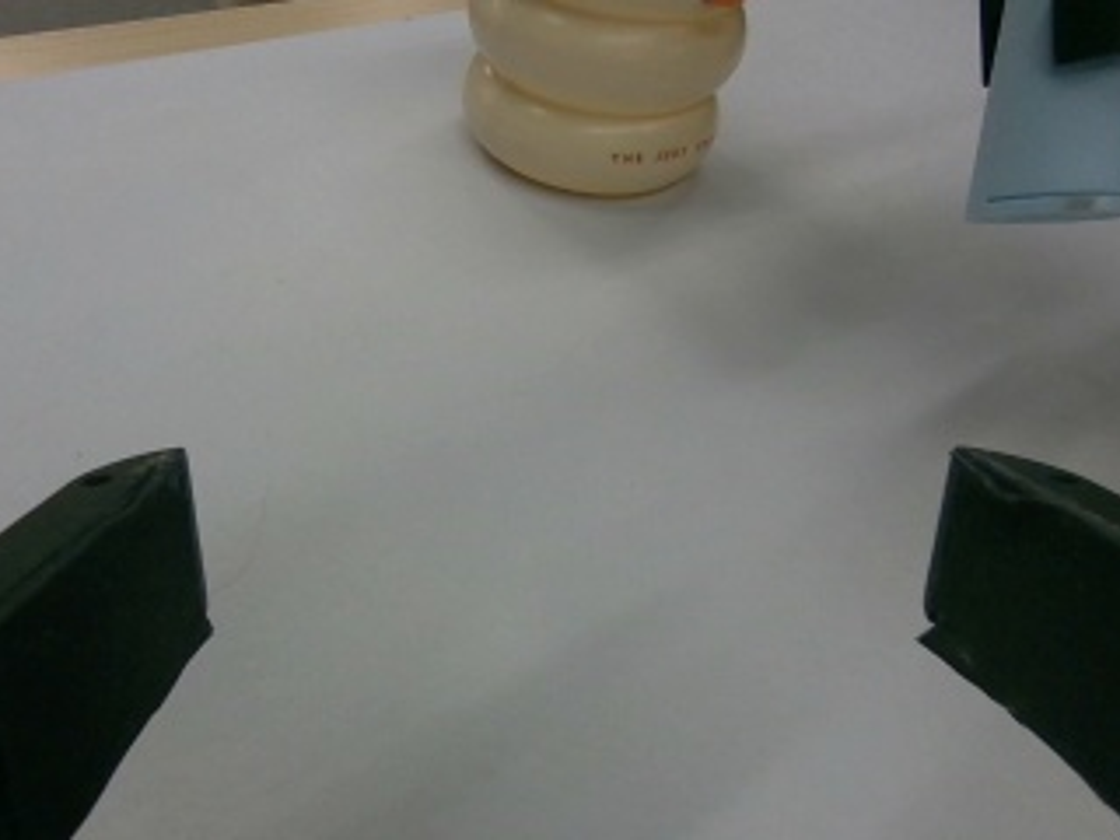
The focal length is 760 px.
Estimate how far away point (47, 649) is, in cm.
6.2
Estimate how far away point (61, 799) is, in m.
0.062
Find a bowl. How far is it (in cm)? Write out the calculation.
Pixel: (607, 96)
Edge pixels: (463, 98), (715, 98)
Size in the image = 715 - 463 = 252 px
Physical size: about 9.4 cm
Distance from the camera = focal length * physical size / size in the image = 760 * 9.4 / 252 = 28.3 cm
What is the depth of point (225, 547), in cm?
17.6
